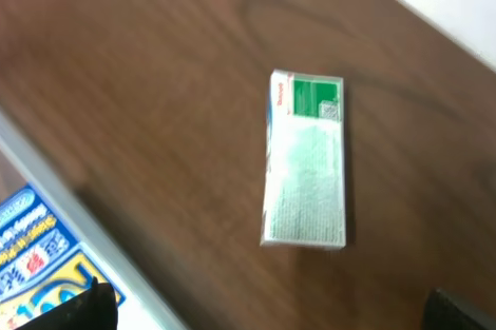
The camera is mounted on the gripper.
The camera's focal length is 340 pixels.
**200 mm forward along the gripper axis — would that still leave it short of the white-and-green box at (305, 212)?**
no

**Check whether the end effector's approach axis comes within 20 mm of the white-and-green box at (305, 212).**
no

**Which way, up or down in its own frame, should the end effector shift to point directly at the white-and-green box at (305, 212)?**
down

